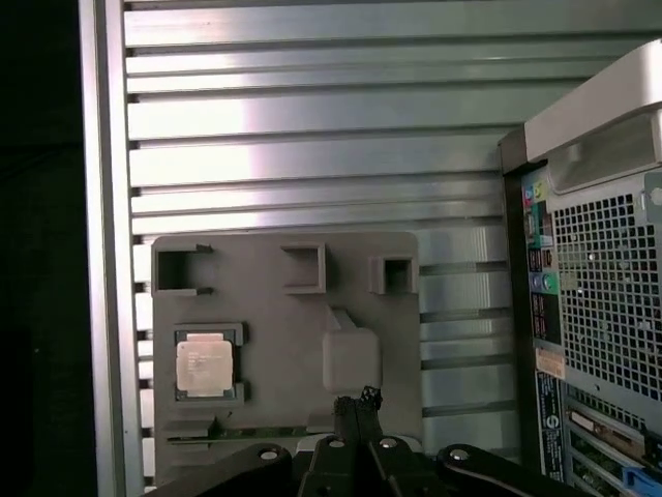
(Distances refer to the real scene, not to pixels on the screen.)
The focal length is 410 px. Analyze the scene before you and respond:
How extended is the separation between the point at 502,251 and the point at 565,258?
0.068m

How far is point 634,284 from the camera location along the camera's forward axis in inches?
8.78

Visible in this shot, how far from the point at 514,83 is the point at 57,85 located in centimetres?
128.6

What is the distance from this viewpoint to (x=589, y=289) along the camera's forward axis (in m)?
0.261

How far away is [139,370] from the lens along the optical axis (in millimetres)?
337

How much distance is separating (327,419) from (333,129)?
0.782ft

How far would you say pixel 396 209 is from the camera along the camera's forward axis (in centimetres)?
34.9

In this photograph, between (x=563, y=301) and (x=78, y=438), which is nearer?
(x=563, y=301)

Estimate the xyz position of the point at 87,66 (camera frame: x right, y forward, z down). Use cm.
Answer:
(-20.5, 34.2, -15.8)

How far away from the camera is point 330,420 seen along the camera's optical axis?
0.323 metres

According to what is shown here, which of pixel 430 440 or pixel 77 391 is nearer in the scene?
pixel 430 440

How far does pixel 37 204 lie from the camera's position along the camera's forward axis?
1166 millimetres

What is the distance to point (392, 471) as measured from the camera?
0.104 meters

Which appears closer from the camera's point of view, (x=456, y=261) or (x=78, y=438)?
(x=456, y=261)

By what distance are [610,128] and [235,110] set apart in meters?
0.272

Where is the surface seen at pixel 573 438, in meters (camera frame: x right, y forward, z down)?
(0.191, 0.317, 0.144)

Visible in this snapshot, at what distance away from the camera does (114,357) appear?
33.8 centimetres

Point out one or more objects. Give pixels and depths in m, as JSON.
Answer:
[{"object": "tray", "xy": [280, 331], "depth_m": 0.336}, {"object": "cpu", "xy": [206, 366], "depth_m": 0.317}]
